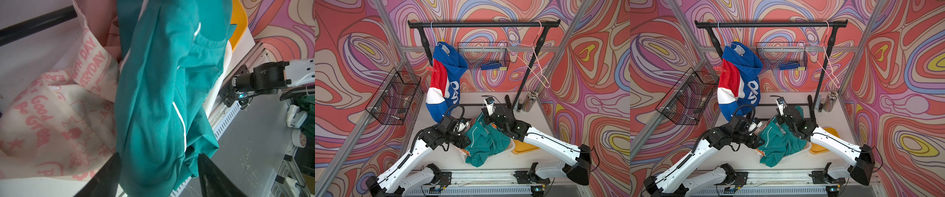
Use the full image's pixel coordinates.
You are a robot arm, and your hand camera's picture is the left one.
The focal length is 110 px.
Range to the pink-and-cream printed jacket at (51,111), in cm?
Roughly 11 centimetres
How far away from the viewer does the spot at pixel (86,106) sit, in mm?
Roughly 132 millimetres
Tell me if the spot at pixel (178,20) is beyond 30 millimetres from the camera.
Yes
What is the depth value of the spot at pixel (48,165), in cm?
Roughly 10 centimetres
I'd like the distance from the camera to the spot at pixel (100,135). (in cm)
Roughly 13 centimetres
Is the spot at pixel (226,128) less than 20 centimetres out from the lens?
No
